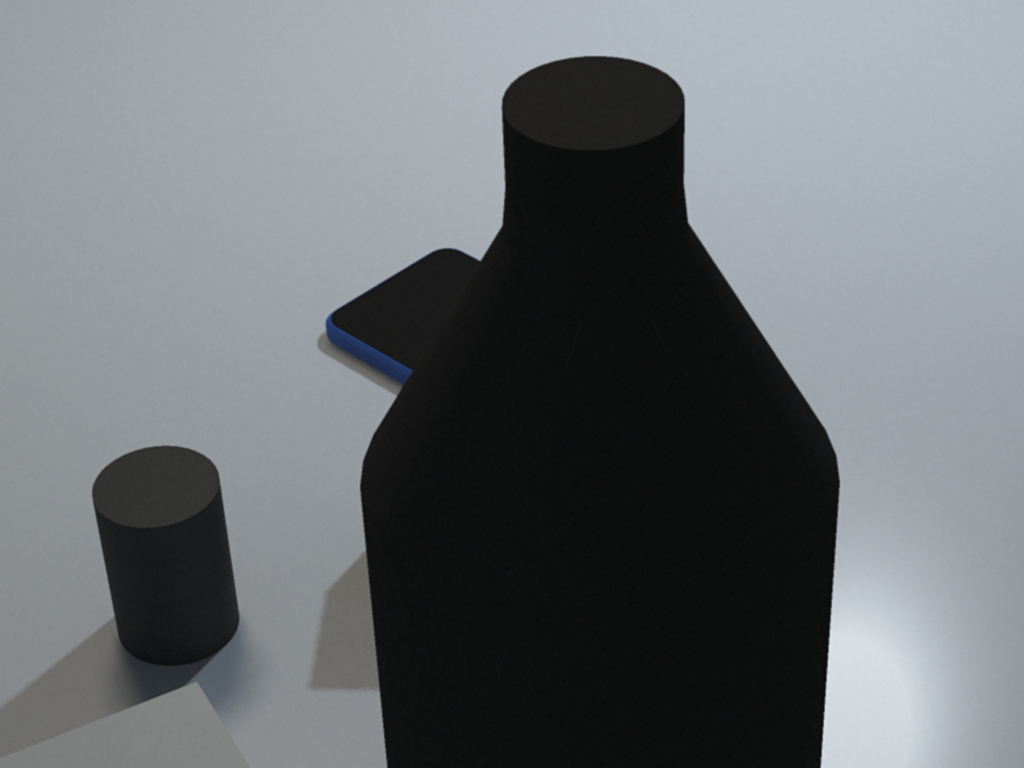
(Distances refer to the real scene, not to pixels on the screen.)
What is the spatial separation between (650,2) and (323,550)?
0.388m

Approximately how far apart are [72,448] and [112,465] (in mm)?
103

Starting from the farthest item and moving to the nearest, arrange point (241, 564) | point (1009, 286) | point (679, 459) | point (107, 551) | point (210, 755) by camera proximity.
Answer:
1. point (1009, 286)
2. point (241, 564)
3. point (107, 551)
4. point (210, 755)
5. point (679, 459)

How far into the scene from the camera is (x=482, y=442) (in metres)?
0.395

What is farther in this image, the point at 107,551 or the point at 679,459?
the point at 107,551

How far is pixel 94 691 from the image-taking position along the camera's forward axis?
716 mm

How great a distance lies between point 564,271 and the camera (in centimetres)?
38.3

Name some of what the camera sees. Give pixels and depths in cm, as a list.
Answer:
- cylinder [167, 554]: 69.6 cm

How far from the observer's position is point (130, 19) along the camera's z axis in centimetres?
105.7

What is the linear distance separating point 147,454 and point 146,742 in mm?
100

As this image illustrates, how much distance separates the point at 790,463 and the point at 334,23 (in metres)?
0.676

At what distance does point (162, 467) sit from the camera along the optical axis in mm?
711

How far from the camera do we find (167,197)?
0.937m

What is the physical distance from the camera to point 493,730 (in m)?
0.414

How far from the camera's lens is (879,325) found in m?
0.852

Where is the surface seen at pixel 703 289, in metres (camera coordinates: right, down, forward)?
(0.032, -0.016, 0.394)

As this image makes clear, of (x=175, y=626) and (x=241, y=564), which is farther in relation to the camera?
(x=241, y=564)

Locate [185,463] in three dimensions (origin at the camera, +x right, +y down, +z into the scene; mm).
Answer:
(-100, 24, 712)
